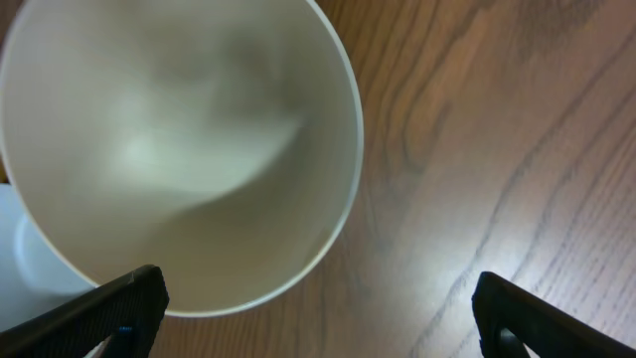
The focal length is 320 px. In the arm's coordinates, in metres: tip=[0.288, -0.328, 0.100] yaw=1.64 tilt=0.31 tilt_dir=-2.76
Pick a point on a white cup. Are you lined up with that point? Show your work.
White cup: at (182, 118)
Going straight down, the gripper lands at: (326, 241)
Gap right in the image ≈ -0.098 m
Gap up in the image ≈ 0.057 m
Image right, in the arm's axes = (cos(yaw), sin(yaw)) = (cos(1.64), sin(1.64)) = (-0.069, 0.998)
Image up, in the arm's axes = (-sin(yaw), cos(yaw)) = (-0.998, -0.069)
Move = gap right × image right + gap up × image up = -0.098 × (-0.069, 0.998) + 0.057 × (-0.998, -0.069) = (-0.050, -0.102) m
Target = tip + move = (0.288, -0.328) + (-0.050, -0.102) = (0.238, -0.430) m
Length of the move = √((-0.050)² + (-0.102)²) = 0.114 m
Lined up (within 0.02 m)? 0.114 ≥ 0.02, so no
